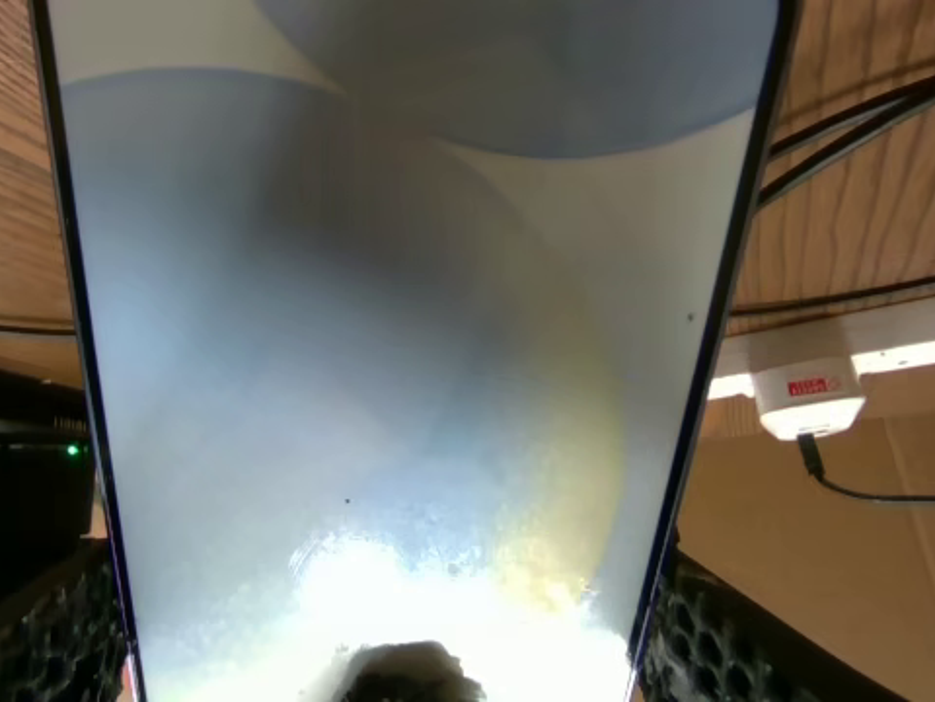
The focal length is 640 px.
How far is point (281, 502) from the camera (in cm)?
8.2
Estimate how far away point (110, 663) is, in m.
0.09
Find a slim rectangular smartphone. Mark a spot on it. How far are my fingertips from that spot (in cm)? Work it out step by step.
Where the fingertips would meet: pixel (389, 576), depth ≈ 9.5 cm
Slim rectangular smartphone: pixel (408, 194), depth ≈ 6.8 cm
Forward = object depth - fingertip depth = 6.8 - 9.5 = -2.7 cm
Right of the fingertips ≈ 0.2 cm
Down from the fingertips ≈ -5.1 cm
Distance = sqrt(forward^2 + right^2 + down^2) = sqrt((-2.7)^2 + 0.2^2 + (-5.1)^2) = 5.8 cm
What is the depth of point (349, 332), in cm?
7.4
